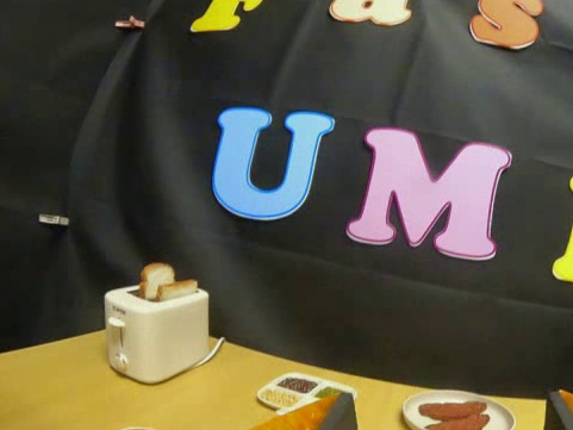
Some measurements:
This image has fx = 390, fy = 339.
(1) Which is the more distant of the surface at x=479, y=305 and the surface at x=336, y=236?
Solution: surface at x=336, y=236
(2) Answer this for the image: the surface at x=234, y=129 closer to the camera than the surface at x=499, y=385? (yes/no)
Solution: no
(3) Kindly provide the distance between the surface at x=558, y=381 and the surface at x=336, y=236. Answer in centimeters. Number only.
Solution: 67.9
(4) I'd like the distance from the camera to the surface at x=210, y=282. Answer in centimeters. Number only.
Solution: 102.0
